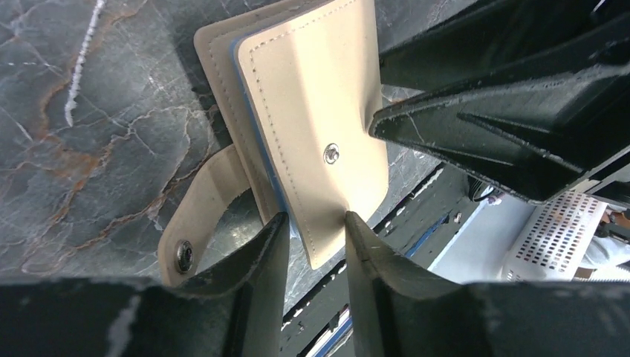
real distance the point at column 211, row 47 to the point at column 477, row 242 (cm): 45
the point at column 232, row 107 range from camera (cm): 11
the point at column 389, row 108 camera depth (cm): 13
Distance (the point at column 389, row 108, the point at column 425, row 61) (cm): 4
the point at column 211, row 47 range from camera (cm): 10
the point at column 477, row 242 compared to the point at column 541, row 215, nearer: point at column 477, row 242
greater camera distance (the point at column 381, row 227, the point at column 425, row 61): point at column 381, row 227
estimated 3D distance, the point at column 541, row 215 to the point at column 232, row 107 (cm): 74
